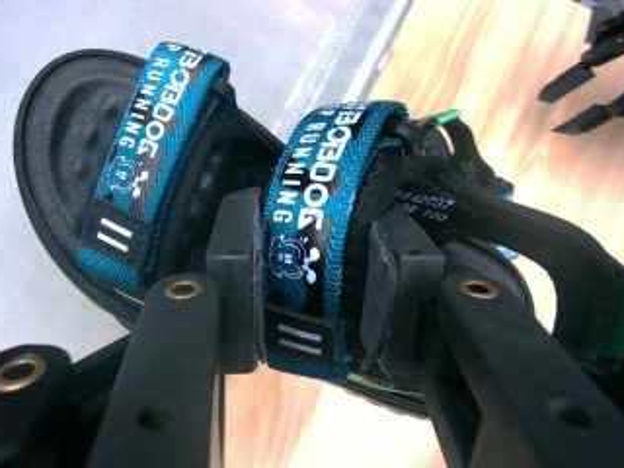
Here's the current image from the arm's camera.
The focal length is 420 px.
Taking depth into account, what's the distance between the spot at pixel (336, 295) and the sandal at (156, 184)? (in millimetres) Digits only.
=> 57
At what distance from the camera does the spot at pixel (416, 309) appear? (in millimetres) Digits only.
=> 86
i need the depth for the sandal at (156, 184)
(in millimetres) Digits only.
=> 112
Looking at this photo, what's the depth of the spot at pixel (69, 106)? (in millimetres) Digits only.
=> 153
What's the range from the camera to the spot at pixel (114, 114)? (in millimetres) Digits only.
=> 153
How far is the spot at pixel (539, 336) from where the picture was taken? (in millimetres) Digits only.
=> 68
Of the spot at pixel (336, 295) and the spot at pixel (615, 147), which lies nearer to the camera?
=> spot at pixel (336, 295)
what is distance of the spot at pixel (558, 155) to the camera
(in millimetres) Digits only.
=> 444
